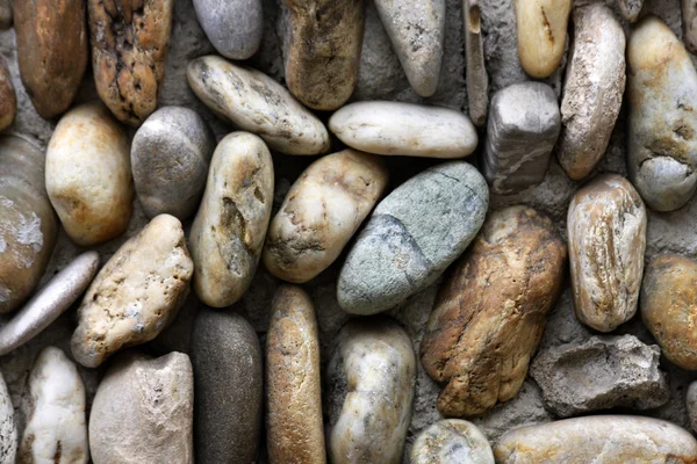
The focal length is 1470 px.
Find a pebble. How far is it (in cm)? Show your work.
Pixel: (493, 311)
Opposite edges: (448, 415), (534, 211)
Apparent span = √((534 − 448)² + (415 − 211)²) = 221 px
Physical span ≈ 12.3 cm
Distance from the camera = focal length × physical span ÷ apparent span = 1470 × 12.3 ÷ 221 = 81.8 cm
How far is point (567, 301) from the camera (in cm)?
83.4
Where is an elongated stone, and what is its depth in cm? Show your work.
Pixel: (404, 129)
Opposite edges: (329, 122), (476, 137)
Apparent span = √((476 − 329)² + (137 − 122)²) = 148 px
Physical span ≈ 8.0 cm
Distance from the camera = focal length × physical span ÷ apparent span = 1470 × 8.0 ÷ 148 = 79.5 cm
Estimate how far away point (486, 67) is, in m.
0.809
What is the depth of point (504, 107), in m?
0.792
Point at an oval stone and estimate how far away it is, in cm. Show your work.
Pixel: (231, 218)
Opposite edges: (215, 306), (248, 135)
Apparent span = √((248 − 215)² + (306 − 135)²) = 174 px
Physical span ≈ 9.3 cm
Distance from the camera = focal length × physical span ÷ apparent span = 1470 × 9.3 ÷ 174 = 78.6 cm
